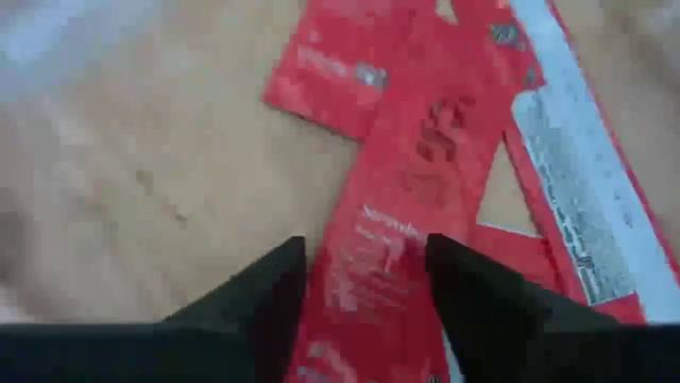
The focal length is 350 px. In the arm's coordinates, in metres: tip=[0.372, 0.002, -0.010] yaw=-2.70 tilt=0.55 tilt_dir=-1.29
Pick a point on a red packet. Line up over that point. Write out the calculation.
Red packet: pixel (409, 182)
Where the gripper would land: (373, 251)
Offset right in the image ≈ 0.012 m
Offset up in the image ≈ 0.023 m
Image right, in the arm's axes = (cos(yaw), sin(yaw)) = (cos(-2.70), sin(-2.70)) = (-0.904, -0.427)
Image up, in the arm's axes = (-sin(yaw), cos(yaw)) = (0.427, -0.904)
Move = offset right × image right + offset up × image up = 0.012 × (-0.904, -0.427) + 0.023 × (0.427, -0.904) = (-0.001, -0.026) m
Target = tip + move = (0.372, 0.002) + (-0.001, -0.026) = (0.371, -0.024) m
Length of the move = √((-0.001)² + (-0.026)²) = 0.026 m
Already lined up (within 0.02 m)? 0.026 ≥ 0.02, so no
